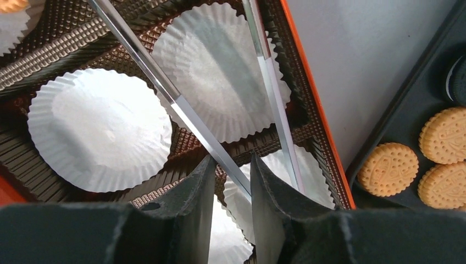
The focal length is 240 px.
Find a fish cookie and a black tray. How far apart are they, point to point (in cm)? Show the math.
Fish cookie: at (390, 167), depth: about 19.1 cm
Black tray: at (418, 102), depth: about 18.3 cm
Offset across the image: about 5.5 cm
Depth offset = 19.1 - 18.3 = 0.8 cm
Straight-line distance = sqrt(offset across the image^2 + depth offset^2) = sqrt(5.5^2 + 0.8^2) = 5.6 cm
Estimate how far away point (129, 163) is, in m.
0.187
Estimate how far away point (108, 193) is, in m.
0.188
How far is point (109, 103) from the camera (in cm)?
17.0
